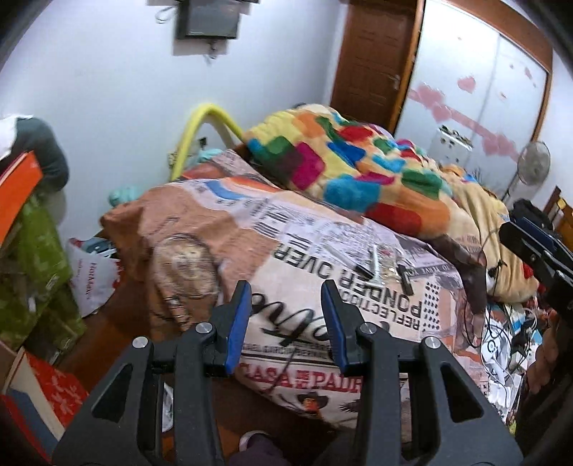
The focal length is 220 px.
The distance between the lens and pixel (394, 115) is 1.760 m.
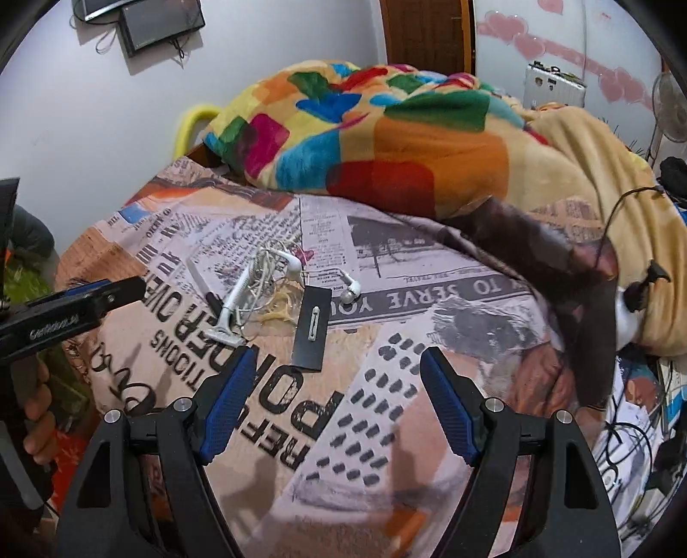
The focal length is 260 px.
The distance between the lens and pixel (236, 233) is 0.319 m.
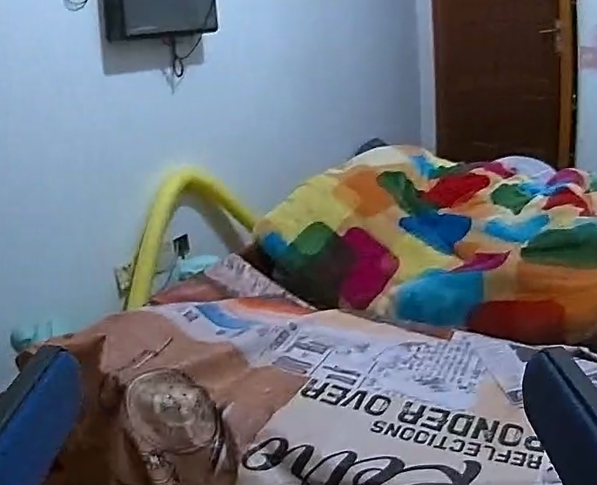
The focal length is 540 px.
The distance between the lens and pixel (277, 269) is 1.203 m.
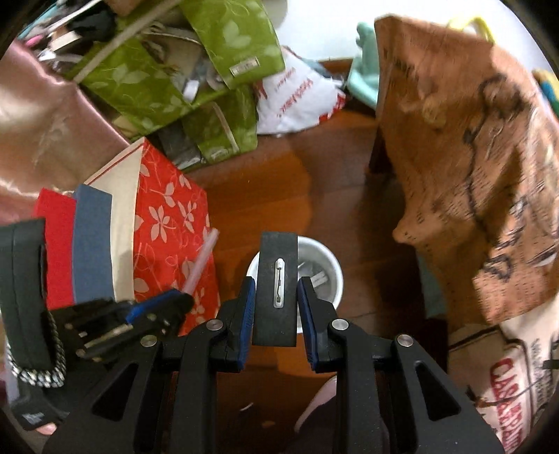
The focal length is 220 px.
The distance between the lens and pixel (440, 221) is 0.185 m.
